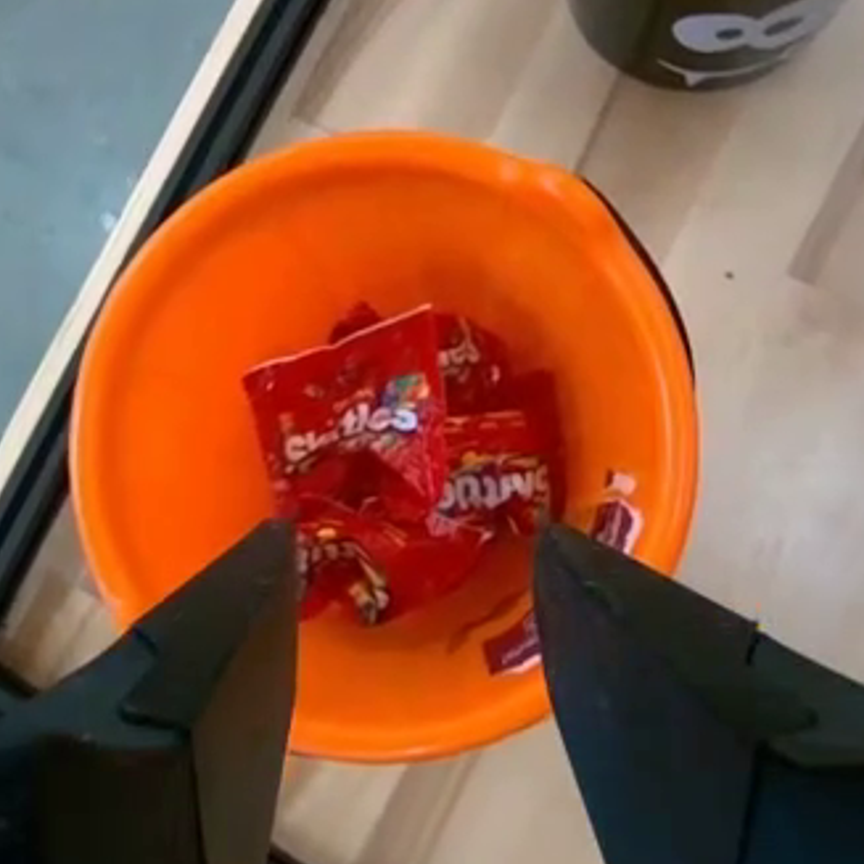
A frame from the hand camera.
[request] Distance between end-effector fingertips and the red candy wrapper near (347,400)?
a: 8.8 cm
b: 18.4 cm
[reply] b
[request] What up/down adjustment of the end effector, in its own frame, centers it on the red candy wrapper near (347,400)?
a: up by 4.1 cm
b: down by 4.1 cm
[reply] b
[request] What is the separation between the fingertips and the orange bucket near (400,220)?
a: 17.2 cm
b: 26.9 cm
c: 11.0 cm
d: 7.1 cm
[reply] a
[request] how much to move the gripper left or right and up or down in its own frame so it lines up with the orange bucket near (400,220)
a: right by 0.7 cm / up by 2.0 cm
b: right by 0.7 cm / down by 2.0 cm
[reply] a
